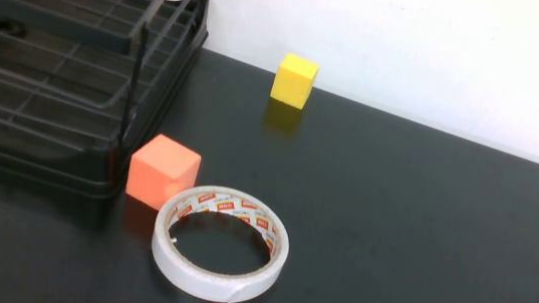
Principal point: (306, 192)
Prompt: Find the tape roll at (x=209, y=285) in the camera frame (x right, y down, z forward) and report its coordinates in millimetres.
Response: (-64, 61, 399)

